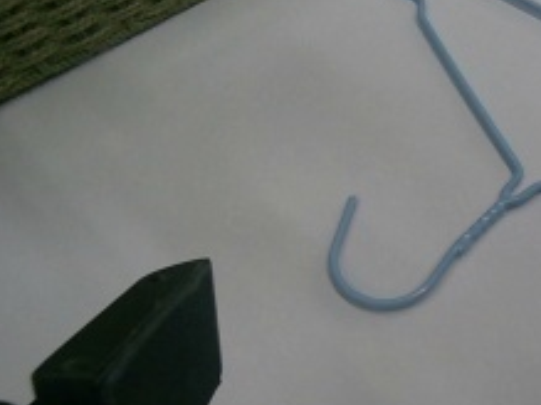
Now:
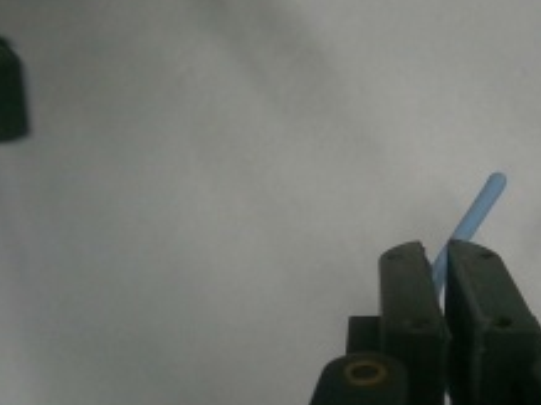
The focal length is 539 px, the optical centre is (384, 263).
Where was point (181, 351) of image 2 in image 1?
hidden
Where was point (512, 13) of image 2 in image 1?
[323, 104]
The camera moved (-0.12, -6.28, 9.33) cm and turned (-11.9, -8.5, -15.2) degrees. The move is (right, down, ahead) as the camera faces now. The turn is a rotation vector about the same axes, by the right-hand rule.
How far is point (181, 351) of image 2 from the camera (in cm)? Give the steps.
Match in image 1: hidden, so can't triangulate
Depth ~ 14.3 cm
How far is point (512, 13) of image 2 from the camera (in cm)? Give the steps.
Match in image 1: (323, 104)
Lens distortion: small
Corrected for the turn = (323, 104) rotated by (11.9, 8.5, 15.2) degrees = (464, -27)
Parallax in x = 464 - 512 = -48 px
Pixels from centre = 464 - 384 = 80 px
Depth = (focal length * move right - pixels from centre * move ahead) / parallax = (539 * (-0.12) - 80 * 9.33) / (-48) = (-64.68 - 746.4) / (-48) = -811.08 / (-48) = 16.9 cm
